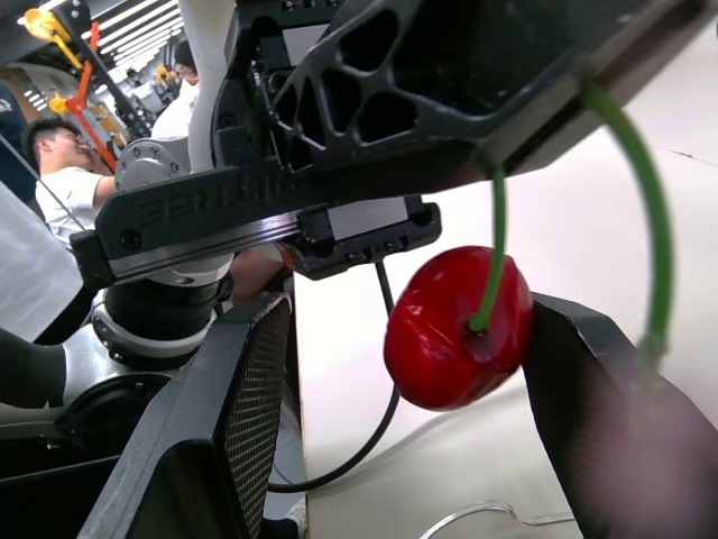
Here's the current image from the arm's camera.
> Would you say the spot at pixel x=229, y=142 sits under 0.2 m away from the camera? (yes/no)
yes
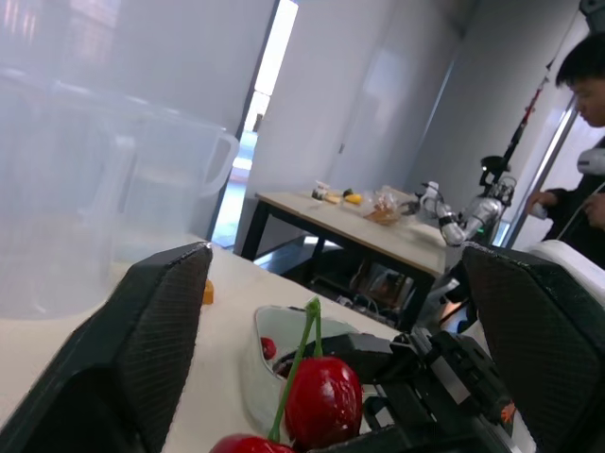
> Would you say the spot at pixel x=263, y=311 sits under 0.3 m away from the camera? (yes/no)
no
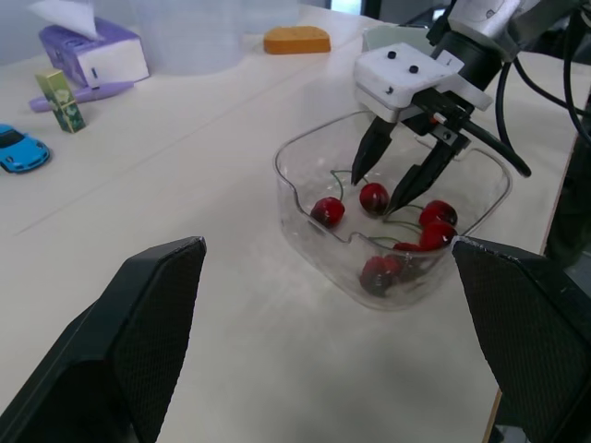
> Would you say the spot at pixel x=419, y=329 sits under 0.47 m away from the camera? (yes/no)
yes
